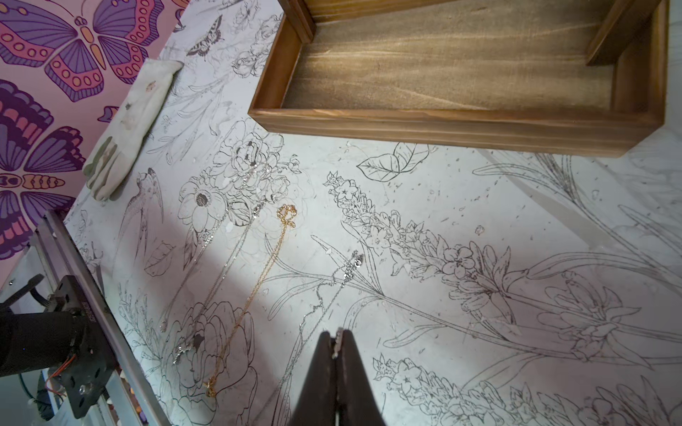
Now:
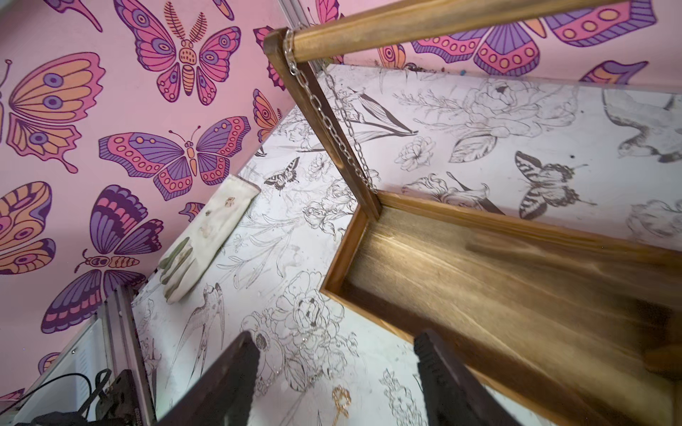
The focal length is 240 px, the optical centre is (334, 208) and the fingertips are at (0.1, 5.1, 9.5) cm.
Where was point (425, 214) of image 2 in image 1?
[363, 14]
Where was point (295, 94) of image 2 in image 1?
out of view
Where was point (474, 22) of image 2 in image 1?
out of view
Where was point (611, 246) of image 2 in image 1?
out of view
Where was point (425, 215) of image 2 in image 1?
[363, 15]
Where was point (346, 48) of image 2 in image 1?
out of view
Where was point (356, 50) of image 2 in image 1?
out of view
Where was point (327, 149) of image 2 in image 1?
out of view
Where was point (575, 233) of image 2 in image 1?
out of view
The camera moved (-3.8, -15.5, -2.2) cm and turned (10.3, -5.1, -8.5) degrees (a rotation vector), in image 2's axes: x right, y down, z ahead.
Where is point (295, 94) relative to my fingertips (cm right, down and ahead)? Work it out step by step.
Same point in image 1: out of view, so can't triangulate
Depth ≈ 19.3 cm
Right of the camera ≈ -3.1 cm
Down from the camera ≈ -8.6 cm
From the fingertips = (right, down, depth) - fingertips = (-3.1, -8.6, 19.3) - (0.1, 5.1, 9.5) = (-3.2, -13.7, 9.8) cm
Is that point where the fingertips would close? no
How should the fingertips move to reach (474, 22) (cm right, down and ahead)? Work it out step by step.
Same point in image 1: out of view, so can't triangulate
Depth ≈ 10.4 cm
Right of the camera ≈ 6.1 cm
Down from the camera ≈ -7.6 cm
From the fingertips = (right, down, depth) - fingertips = (6.1, -7.6, 10.4) - (0.1, 5.1, 9.5) = (6.0, -12.7, 0.9) cm
Is that point where the fingertips would close? no
